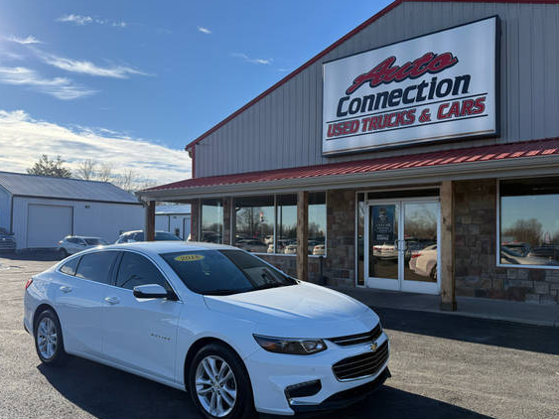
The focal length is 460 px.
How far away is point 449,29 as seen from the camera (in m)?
10.8

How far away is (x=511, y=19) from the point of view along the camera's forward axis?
10104mm

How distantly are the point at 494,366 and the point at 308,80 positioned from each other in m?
10.4

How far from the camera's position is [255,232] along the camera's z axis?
1490cm

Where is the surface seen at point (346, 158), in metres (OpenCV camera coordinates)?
(1.84, -1.41, 12.76)

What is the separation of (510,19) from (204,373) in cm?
1008

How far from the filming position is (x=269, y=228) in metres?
14.4

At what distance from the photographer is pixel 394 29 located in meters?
12.1

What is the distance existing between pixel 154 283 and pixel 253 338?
4.72 feet

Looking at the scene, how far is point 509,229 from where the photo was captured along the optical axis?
988 centimetres

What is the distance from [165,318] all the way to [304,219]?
23.6 ft

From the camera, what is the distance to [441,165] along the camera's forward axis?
863cm

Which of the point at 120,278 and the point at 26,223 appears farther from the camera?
the point at 26,223

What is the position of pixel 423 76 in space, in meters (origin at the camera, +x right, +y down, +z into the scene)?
(3.50, -3.22, 11.23)

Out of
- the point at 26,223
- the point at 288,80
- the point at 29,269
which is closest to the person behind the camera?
the point at 288,80

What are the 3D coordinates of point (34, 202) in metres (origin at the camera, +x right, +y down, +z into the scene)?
(-16.96, -0.51, 32.57)

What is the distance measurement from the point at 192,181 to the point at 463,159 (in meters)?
9.62

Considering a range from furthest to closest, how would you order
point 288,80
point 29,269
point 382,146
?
1. point 29,269
2. point 288,80
3. point 382,146

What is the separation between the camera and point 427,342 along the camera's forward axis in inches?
260

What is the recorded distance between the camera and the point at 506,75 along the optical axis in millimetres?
10081

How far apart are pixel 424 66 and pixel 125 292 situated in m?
9.29

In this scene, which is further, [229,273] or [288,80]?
[288,80]

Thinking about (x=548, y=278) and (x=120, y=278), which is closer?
(x=120, y=278)
